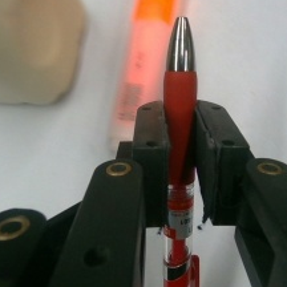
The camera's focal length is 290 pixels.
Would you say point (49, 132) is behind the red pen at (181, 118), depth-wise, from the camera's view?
yes
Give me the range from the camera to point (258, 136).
159 mm
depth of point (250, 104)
164 mm
